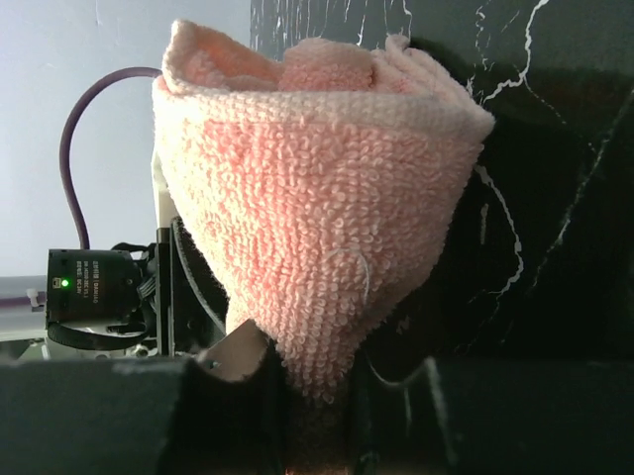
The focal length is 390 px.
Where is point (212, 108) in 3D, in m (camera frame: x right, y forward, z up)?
(-0.023, 0.080, 0.028)

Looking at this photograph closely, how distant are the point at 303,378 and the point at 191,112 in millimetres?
64

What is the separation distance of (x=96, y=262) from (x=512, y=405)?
0.289m

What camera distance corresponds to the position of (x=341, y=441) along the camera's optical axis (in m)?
0.096

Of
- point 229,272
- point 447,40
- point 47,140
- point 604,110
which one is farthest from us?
point 47,140

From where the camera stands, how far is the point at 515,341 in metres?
0.095

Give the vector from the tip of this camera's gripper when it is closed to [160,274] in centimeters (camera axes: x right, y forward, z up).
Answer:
(-8.7, 6.6, 0.1)

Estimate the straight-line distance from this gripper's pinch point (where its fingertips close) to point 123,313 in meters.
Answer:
0.184

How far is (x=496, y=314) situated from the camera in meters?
0.101

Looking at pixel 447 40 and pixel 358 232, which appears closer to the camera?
pixel 358 232

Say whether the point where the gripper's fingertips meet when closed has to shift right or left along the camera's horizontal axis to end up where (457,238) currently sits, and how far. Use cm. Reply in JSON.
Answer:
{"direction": "right", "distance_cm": 4.3}

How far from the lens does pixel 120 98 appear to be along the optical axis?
0.608m

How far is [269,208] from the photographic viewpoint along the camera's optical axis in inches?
3.23

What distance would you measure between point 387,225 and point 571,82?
47mm

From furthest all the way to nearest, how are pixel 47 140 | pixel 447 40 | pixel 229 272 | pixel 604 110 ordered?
pixel 47 140 > pixel 447 40 > pixel 229 272 > pixel 604 110

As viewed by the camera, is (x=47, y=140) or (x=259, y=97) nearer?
(x=259, y=97)

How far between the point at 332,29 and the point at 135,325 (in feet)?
0.782

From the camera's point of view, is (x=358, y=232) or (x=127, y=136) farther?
(x=127, y=136)

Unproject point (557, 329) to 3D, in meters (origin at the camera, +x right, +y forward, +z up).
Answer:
(0.051, 0.083, -0.019)

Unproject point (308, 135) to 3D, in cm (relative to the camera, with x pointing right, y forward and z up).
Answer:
(-0.2, 7.6, 2.1)

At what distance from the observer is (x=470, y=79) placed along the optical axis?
10.8 centimetres

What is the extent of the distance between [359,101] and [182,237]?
0.160 m

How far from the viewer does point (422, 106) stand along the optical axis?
0.076 metres

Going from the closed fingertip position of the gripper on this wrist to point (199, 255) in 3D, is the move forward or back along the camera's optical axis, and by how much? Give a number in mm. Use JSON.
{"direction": "forward", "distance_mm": 62}

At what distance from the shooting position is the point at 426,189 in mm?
81

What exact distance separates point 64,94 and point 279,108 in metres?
0.671

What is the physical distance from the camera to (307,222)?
0.080 metres
